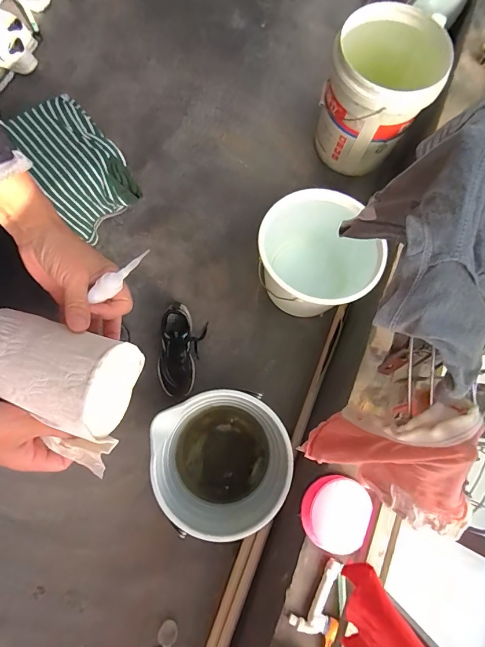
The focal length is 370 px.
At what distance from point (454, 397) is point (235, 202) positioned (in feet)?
3.43

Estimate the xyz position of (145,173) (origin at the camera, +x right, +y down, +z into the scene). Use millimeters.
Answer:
(-312, -483, 1195)

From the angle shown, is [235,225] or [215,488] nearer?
[215,488]

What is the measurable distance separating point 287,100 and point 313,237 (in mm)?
578

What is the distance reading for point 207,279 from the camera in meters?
1.13

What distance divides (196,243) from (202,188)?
182 mm

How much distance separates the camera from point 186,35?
127.5 cm

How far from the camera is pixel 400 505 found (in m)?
0.32

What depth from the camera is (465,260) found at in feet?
0.68

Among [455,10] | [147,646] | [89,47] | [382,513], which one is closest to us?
[382,513]

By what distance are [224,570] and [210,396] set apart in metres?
0.49

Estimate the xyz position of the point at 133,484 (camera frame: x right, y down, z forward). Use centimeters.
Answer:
(-28.7, 42.4, 97.7)

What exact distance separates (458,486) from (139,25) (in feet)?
5.47

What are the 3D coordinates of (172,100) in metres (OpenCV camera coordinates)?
(-0.234, -0.741, 1.237)

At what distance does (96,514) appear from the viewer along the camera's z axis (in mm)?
961

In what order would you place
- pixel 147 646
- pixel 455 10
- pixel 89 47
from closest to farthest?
pixel 147 646 → pixel 455 10 → pixel 89 47

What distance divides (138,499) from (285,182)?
101.0 cm

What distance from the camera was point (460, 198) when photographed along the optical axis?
0.21 m

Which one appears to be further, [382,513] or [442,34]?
[442,34]

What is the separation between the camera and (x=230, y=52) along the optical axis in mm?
1302

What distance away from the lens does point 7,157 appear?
325 mm

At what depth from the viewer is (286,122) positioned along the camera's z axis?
4.118 ft

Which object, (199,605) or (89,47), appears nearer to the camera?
(199,605)
